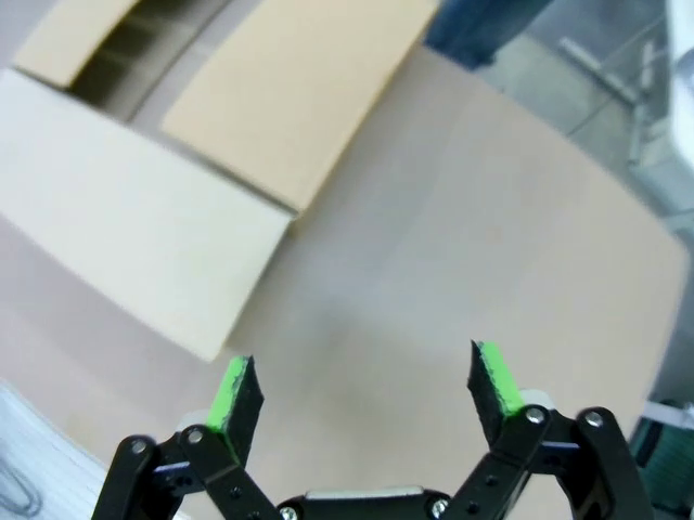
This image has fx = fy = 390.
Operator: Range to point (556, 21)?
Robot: 42.3 inches
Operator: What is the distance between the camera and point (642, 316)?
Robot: 15.2 inches
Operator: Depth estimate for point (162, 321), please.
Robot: 9.9 inches
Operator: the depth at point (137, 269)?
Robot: 9.9 inches
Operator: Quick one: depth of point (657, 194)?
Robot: 42.7 inches
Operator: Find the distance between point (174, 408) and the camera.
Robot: 13.5 inches
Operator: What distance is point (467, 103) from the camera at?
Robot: 15.2 inches
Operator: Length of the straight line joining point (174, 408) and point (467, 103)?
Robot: 17.1 inches
